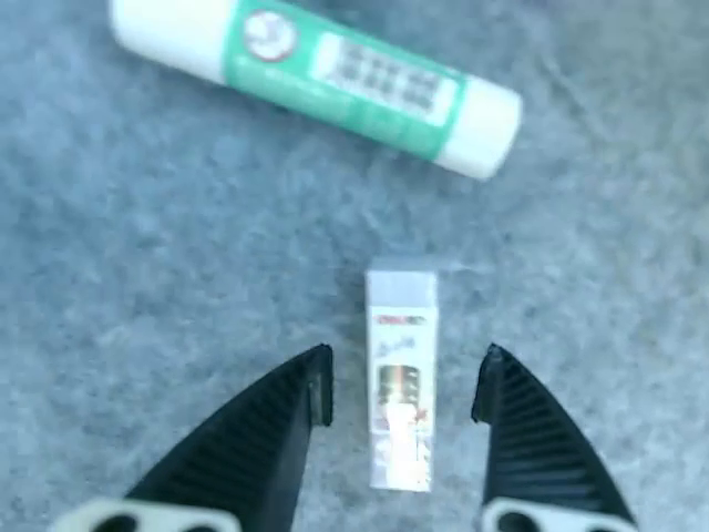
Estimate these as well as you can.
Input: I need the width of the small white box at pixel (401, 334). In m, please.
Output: Close to 0.016 metres.
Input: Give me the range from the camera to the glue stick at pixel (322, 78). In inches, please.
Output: 4.0 inches.
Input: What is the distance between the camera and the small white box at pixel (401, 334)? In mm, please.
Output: It's 116 millimetres away.
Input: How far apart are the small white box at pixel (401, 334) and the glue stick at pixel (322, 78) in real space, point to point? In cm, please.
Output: ~5.8 centimetres
